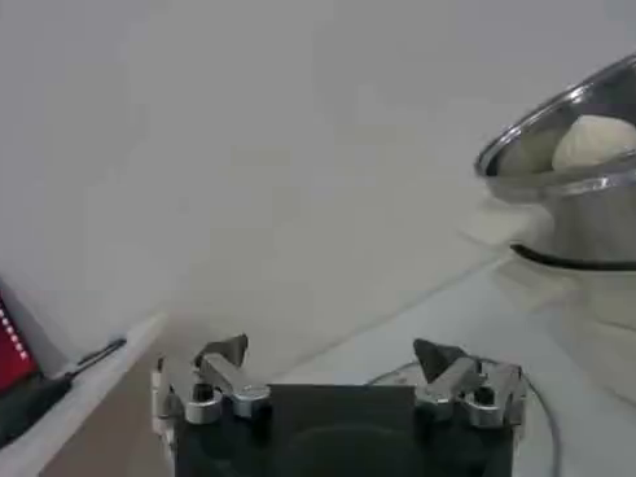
<question>Give me the range from the camera to the point at (95,402).
A. 48 cm B. 23 cm</question>
<answer>A</answer>
<question>From this vantage point, how far off is the point at (82,117)?
A. 130 cm B. 66 cm C. 17 cm D. 34 cm</question>
<answer>B</answer>
<question>Is the point at (469,179) located more distant from the camera compared to the point at (507,158)?
A. No B. Yes</question>
<answer>B</answer>
<question>From the camera's point of view, which is nearer: the point at (158,189) or the point at (587,275)?
A. the point at (587,275) B. the point at (158,189)</question>
<answer>A</answer>
<question>Determine whether the point at (415,74) is positioned at a distance of less than 30 cm from the camera.
A. Yes B. No</question>
<answer>B</answer>
<question>Could you tell me how far apart the point at (95,402) and the point at (507,158) really are?
A. 52 cm B. 14 cm C. 27 cm</question>
<answer>A</answer>
